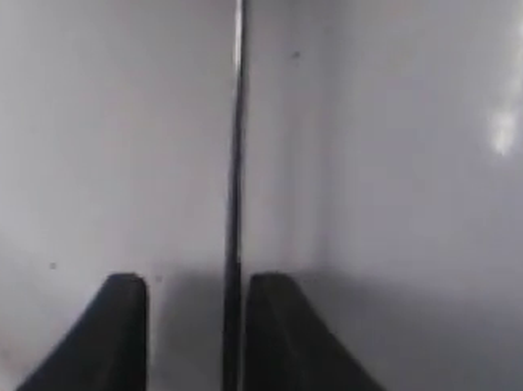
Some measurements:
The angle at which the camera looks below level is 73 deg.
